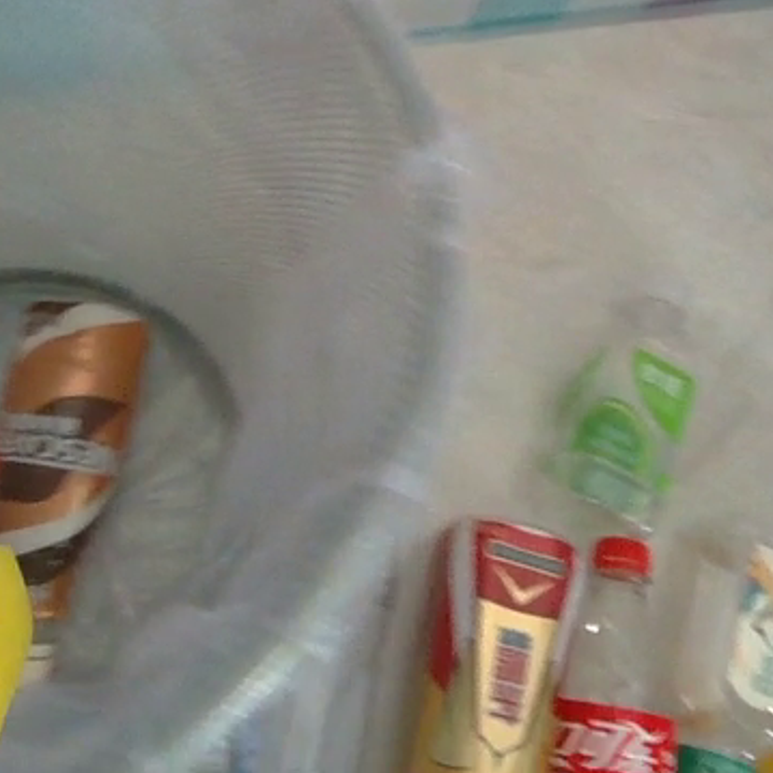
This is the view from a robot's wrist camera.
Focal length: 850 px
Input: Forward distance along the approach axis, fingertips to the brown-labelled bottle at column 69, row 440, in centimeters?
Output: 22.9 cm
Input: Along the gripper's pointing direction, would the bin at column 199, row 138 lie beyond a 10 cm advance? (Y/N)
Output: Y
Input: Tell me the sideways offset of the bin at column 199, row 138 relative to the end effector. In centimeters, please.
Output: left: 8.9 cm
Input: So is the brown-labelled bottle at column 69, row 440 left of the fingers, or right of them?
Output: left
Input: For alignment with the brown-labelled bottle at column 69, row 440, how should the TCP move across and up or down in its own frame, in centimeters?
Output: left: 16.2 cm, then down: 15.5 cm
